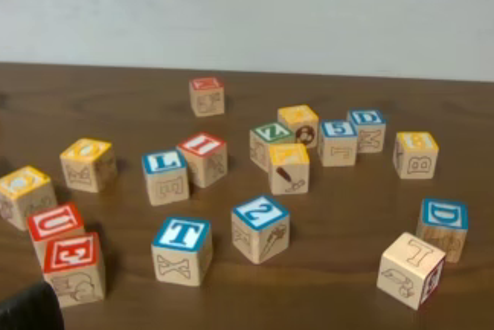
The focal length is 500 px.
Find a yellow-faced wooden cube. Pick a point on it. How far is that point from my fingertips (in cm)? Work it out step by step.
Where the fingertips would meet: at (304, 329), depth ≈ 9.5 cm
Yellow-faced wooden cube: at (23, 188), depth ≈ 34.7 cm
Ahead = object depth − fingertip depth = 34.7 − 9.5 = 25.2 cm
Right of the fingertips ≈ -19.8 cm
Down from the fingertips ≈ -0.6 cm
Straight-line distance = √(ahead² + right² + down²) = √(25.2² + (-19.8)² + (-0.6)²) = 32.1 cm
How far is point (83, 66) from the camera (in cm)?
61.0
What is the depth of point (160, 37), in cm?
59.9
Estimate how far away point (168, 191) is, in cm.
38.3
